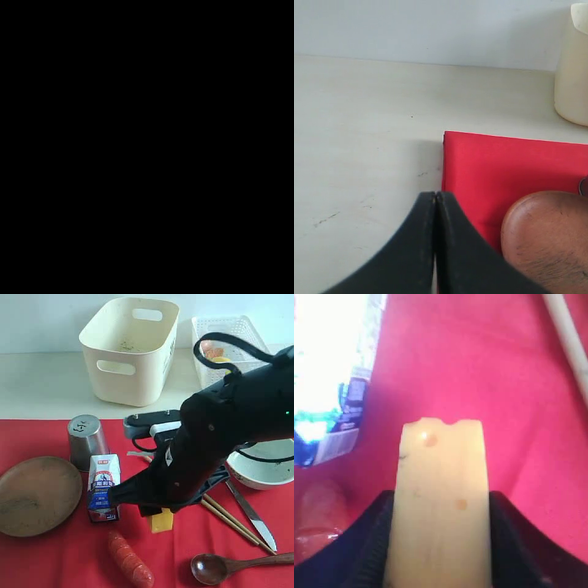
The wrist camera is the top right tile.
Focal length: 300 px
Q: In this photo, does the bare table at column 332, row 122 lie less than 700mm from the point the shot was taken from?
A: yes
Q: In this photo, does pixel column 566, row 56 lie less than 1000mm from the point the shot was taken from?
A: yes
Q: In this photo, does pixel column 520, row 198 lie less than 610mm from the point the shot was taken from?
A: yes
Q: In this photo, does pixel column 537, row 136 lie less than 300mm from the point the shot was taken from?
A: no
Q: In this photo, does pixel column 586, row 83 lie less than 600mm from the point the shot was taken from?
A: yes
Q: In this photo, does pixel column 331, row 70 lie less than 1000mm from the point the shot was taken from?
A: yes
